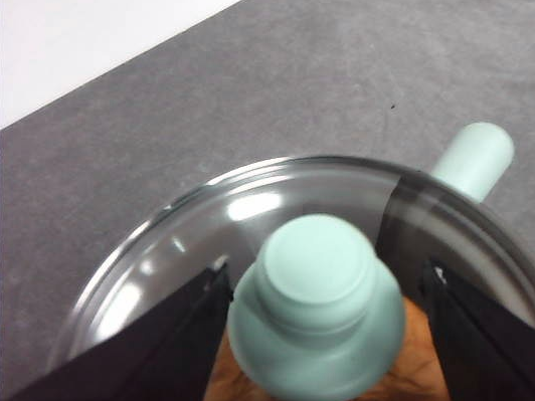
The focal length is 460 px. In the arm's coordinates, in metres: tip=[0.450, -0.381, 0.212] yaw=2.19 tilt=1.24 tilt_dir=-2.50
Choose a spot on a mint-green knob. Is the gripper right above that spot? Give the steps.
Mint-green knob: pixel (317, 305)
Going straight down, the gripper lands at: (330, 274)
Offset right in the picture ~ -0.002 m
Offset up in the picture ~ -0.015 m
Picture right, in the arm's axes = (cos(yaw), sin(yaw)) = (cos(2.19), sin(2.19)) = (-0.580, 0.814)
Picture up, in the arm's axes = (-sin(yaw), cos(yaw)) = (-0.814, -0.580)
Move = offset right * picture right + offset up * picture up = -0.002 * (-0.580, 0.814) + (-0.015) * (-0.814, -0.580) = (0.013, 0.007) m
Target = tip + move = (0.450, -0.381) + (0.013, 0.007) = (0.463, -0.374) m
Length of the move = sqrt(0.013**2 + 0.007**2) = 0.015 m
Lined up (within 0.02 m)? 0.015 < 0.02, so yes
